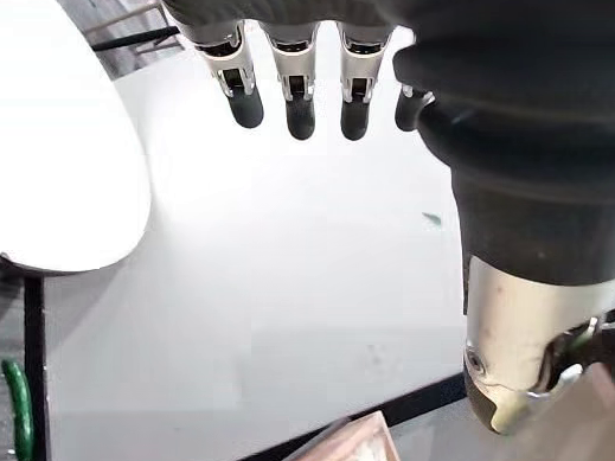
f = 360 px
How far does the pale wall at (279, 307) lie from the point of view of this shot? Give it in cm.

58.1 centimeters

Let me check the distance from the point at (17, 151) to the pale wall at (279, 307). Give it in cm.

40.0 centimeters

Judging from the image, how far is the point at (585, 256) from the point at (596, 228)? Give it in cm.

1.7 centimeters

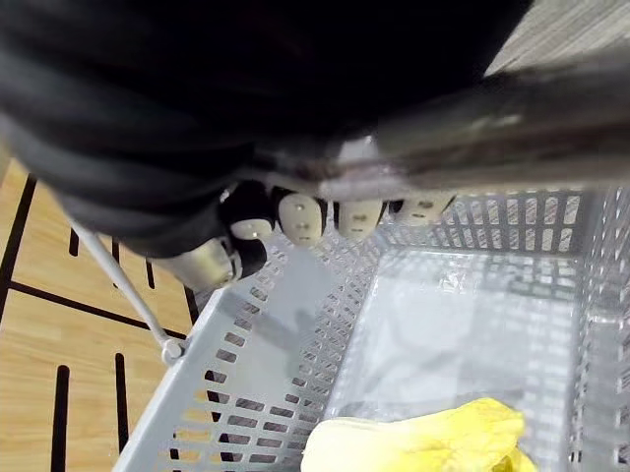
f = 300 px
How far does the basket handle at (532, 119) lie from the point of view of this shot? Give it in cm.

4.3 centimeters

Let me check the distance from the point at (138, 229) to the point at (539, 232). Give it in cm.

33.5 centimeters

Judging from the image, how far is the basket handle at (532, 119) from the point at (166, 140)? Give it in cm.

5.9 centimeters

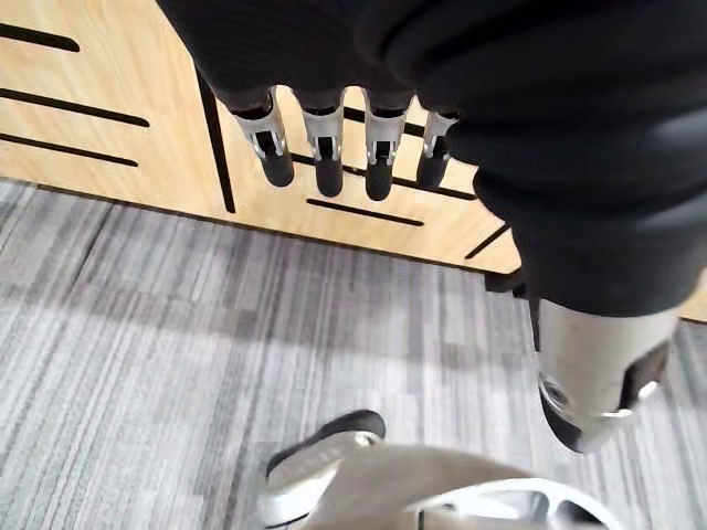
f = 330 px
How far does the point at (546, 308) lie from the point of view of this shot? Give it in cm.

7.2 centimeters

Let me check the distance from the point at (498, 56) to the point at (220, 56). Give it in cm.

6.1 centimeters

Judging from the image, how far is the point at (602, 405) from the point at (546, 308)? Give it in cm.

3.4 centimeters

